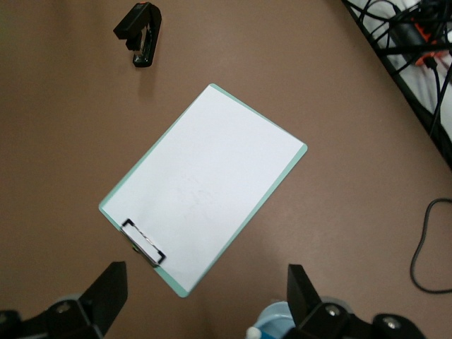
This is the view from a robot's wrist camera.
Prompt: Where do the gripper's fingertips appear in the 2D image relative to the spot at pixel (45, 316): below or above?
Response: above

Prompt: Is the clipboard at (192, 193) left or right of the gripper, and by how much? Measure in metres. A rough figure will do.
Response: left 0.05 m

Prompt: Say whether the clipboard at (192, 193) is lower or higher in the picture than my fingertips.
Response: higher

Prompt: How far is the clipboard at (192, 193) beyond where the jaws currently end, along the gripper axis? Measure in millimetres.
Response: 293 mm

